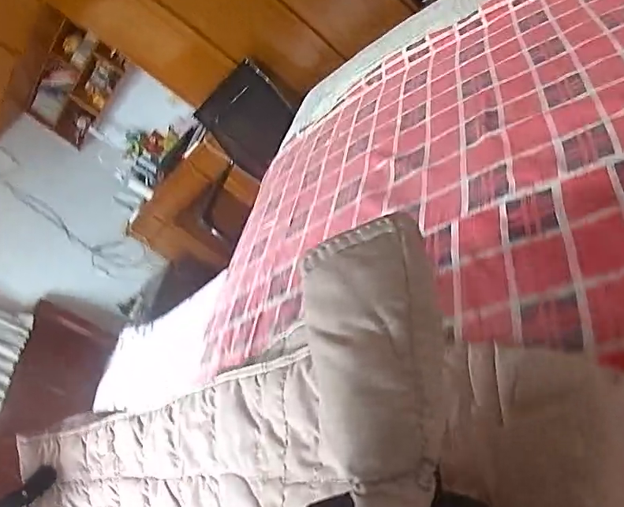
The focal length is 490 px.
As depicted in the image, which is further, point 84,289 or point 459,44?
point 84,289

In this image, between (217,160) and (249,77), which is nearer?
(249,77)

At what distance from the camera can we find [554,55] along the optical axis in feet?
1.484

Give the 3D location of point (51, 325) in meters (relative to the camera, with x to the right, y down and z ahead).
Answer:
(-1.538, 0.344, 2.533)

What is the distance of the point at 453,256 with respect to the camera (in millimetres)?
381

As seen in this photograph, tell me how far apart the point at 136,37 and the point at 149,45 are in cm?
8.0

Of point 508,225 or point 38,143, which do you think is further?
point 38,143

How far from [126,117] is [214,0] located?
5.085ft

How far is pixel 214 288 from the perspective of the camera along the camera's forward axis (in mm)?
1816

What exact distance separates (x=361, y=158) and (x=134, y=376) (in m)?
1.757

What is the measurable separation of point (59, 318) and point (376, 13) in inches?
90.50

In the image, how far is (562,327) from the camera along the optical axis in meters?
0.266

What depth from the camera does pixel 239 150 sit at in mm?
2264

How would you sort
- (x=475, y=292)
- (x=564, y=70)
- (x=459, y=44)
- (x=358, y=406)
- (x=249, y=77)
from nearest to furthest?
(x=358, y=406)
(x=475, y=292)
(x=564, y=70)
(x=459, y=44)
(x=249, y=77)

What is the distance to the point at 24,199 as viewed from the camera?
278.6cm

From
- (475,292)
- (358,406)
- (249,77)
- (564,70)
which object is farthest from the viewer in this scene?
(249,77)

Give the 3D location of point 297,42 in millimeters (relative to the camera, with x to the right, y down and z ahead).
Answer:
(-89, -914, 1959)

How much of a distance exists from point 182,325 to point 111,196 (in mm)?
1769

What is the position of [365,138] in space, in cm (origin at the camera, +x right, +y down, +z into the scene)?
(7.1, -16.3, 66.8)

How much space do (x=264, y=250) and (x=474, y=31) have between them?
0.446 meters

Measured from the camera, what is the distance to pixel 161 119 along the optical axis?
10.431 ft

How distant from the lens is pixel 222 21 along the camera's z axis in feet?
6.372

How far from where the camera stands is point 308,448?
18.5cm
